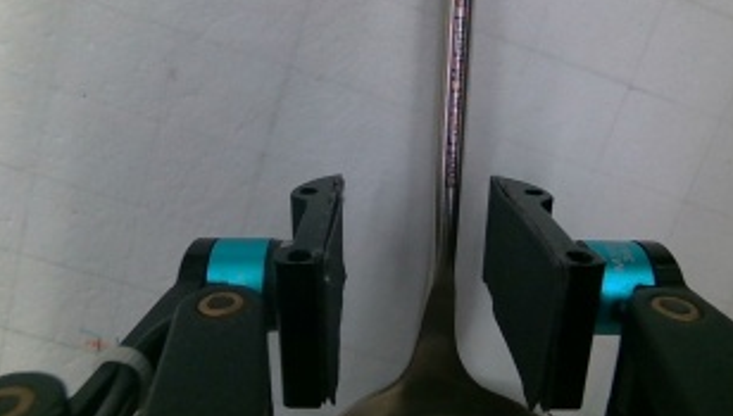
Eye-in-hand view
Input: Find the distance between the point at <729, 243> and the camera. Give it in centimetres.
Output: The depth is 12.5cm.
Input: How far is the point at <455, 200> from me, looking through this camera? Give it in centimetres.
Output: It's roughly 11.7cm from the lens.
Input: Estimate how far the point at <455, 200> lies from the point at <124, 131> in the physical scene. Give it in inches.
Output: Estimated: 3.0in.
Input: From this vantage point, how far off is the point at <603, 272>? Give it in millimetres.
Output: I'd estimate 69mm.
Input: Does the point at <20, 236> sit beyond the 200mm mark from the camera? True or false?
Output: False
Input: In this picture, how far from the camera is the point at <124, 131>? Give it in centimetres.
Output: 11.3cm.
